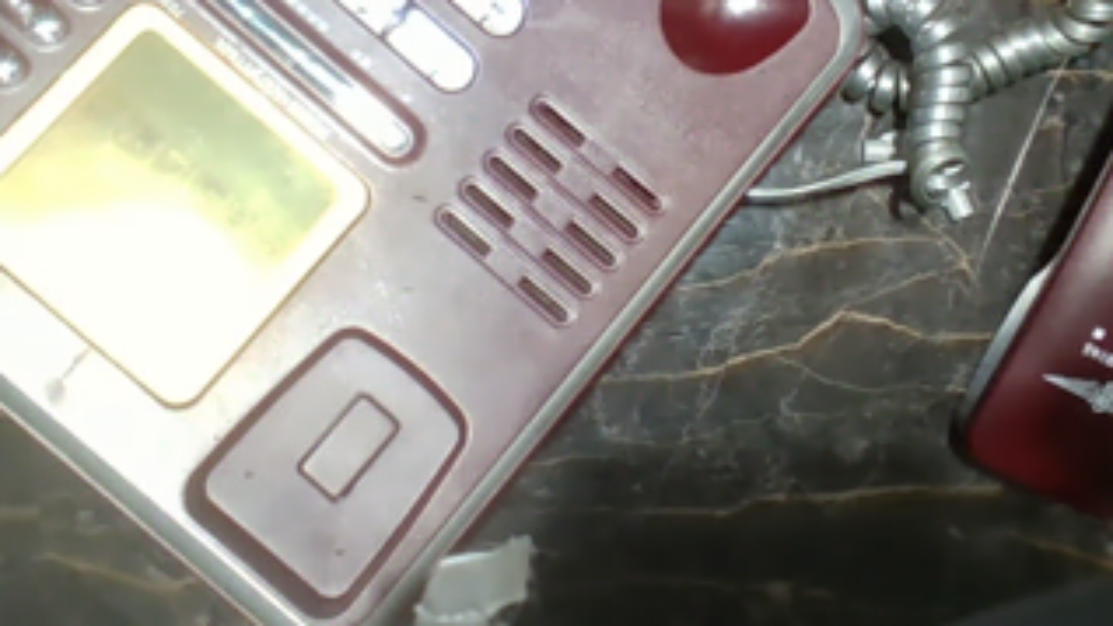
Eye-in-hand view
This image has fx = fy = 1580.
Q: If this photo were printed on thin paper and viewed from the front, which side would the yellowish display be on, left or right?
A: left
Q: To keep a napkin apart from the yellowish display, which side of the photo, right or left, should it be placed on?
A: right
